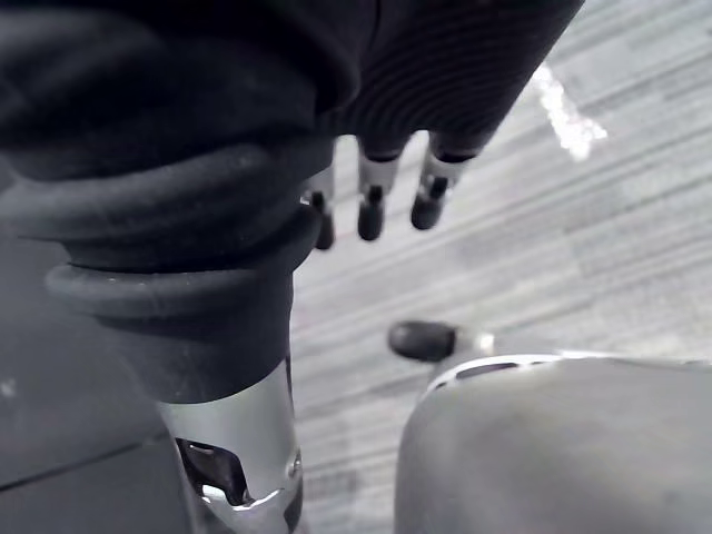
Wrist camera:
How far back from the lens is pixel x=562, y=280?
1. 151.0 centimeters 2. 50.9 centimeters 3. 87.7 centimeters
2
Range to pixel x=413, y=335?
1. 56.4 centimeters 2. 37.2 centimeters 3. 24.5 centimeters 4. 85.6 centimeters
1
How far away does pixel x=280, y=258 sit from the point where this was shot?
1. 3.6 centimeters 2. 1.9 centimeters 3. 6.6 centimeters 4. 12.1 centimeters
3
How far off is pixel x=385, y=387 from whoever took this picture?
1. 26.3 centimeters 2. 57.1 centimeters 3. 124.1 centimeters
2
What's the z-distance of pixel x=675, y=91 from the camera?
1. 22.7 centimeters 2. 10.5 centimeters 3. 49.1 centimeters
3
